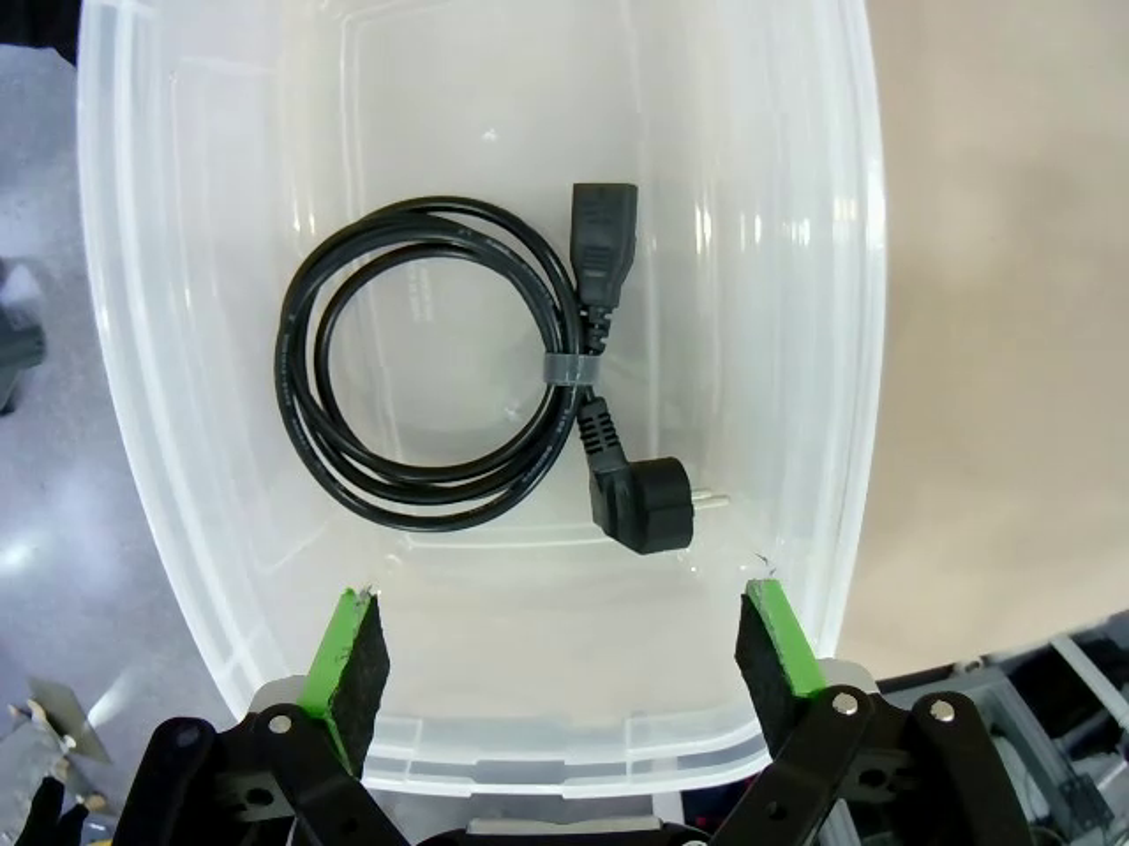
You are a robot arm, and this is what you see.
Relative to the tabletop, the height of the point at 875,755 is 19.3 cm.
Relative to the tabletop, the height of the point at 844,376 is 10.7 cm.
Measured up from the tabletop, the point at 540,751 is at 9.3 cm.
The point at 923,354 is 0.0 cm above the tabletop.
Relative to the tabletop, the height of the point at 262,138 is 1.6 cm.
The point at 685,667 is 5.8 cm above the tabletop.
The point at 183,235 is 6.6 cm above the tabletop.
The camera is 25.7 cm above the tabletop.
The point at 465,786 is 10.7 cm above the tabletop.
